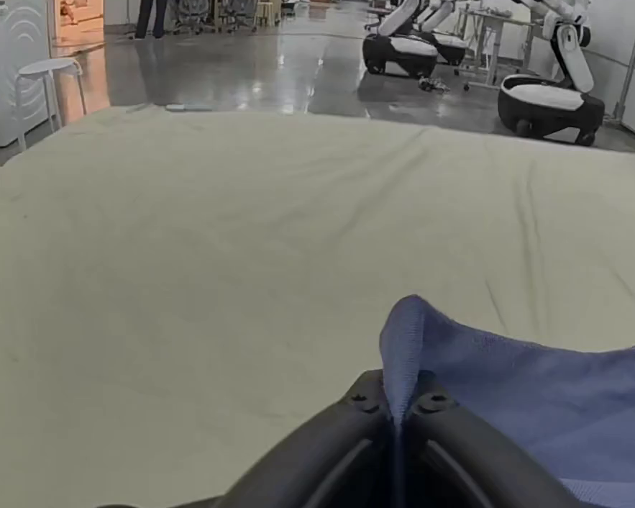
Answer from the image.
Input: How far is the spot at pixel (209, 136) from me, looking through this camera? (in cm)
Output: Somewhere near 80.5 centimetres.
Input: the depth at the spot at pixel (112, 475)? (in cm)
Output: Close to 25.4 centimetres.
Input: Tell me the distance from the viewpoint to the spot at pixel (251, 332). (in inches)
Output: Close to 15.0 inches.
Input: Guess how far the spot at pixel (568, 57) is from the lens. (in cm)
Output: The camera is 208.5 centimetres from the spot at pixel (568, 57).
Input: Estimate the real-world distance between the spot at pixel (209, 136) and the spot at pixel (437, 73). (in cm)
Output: I get 390.5 centimetres.
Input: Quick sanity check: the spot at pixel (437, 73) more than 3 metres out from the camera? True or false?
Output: true
